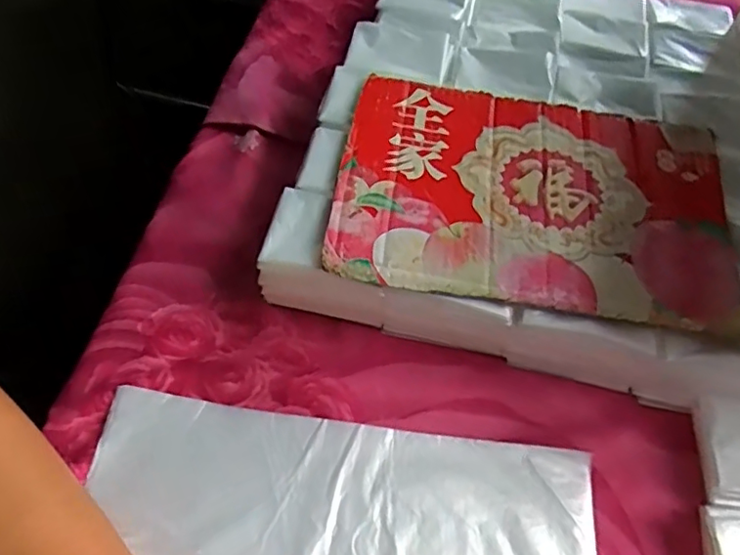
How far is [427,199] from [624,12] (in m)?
0.356

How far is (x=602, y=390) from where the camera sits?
42.0cm

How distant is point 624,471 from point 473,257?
0.168m

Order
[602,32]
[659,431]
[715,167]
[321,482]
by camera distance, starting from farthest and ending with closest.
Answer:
[602,32]
[715,167]
[659,431]
[321,482]

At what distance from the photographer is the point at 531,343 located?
0.402 m

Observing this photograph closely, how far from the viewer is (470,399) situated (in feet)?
1.323

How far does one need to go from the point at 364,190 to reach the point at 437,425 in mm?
167

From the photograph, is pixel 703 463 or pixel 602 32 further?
pixel 602 32

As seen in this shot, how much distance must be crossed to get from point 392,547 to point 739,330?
0.843 ft

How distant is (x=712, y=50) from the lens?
22.87 inches

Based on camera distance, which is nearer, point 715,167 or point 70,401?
point 70,401

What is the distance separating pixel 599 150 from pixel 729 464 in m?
0.231

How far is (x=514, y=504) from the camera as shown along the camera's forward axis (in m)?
0.370

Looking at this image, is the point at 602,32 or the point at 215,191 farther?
the point at 602,32

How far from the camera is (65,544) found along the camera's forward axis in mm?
268

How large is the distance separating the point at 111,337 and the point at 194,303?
0.061m

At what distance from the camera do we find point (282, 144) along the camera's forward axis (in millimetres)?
502

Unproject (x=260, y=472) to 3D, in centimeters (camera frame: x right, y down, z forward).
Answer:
(-6.8, 12.1, 36.2)

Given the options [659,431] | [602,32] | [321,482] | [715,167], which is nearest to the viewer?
[321,482]

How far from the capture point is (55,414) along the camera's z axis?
0.369 meters

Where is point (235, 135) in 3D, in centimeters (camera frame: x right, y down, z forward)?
(-11.9, -12.5, 51.2)

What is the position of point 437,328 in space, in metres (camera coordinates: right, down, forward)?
(0.047, 0.036, 0.414)

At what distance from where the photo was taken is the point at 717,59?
57.2 centimetres
